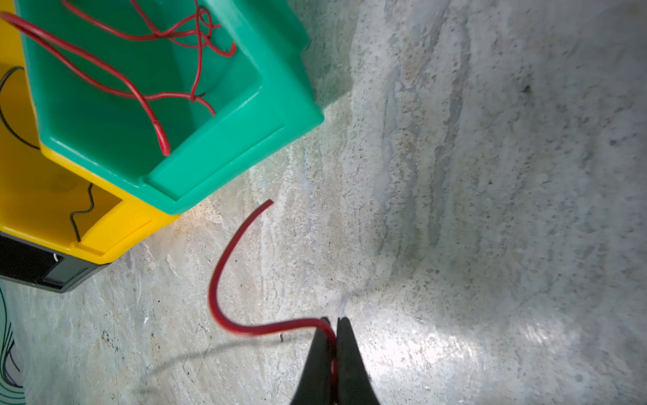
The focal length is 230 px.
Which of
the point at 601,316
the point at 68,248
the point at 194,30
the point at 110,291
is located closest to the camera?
the point at 601,316

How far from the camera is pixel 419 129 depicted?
0.110 m

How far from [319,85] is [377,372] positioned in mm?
155

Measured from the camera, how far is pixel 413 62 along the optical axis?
11.0 centimetres

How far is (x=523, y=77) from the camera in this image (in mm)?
92

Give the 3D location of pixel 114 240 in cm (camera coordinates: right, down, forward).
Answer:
(-17.2, 3.0, 17.9)

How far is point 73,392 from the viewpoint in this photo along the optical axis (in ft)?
1.118

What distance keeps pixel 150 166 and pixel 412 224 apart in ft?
0.499

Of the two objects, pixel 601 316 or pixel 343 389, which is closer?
pixel 343 389

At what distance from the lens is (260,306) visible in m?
0.163

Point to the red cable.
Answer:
(220,267)

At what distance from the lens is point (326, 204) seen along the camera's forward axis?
0.135m

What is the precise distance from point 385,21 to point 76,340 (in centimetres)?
52.3

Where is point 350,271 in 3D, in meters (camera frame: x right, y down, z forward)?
(0.010, 0.039, 0.130)

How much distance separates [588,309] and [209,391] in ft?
0.842

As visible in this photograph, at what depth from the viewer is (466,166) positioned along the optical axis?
0.102 m

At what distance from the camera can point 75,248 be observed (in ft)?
0.597

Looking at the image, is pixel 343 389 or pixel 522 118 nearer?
pixel 343 389
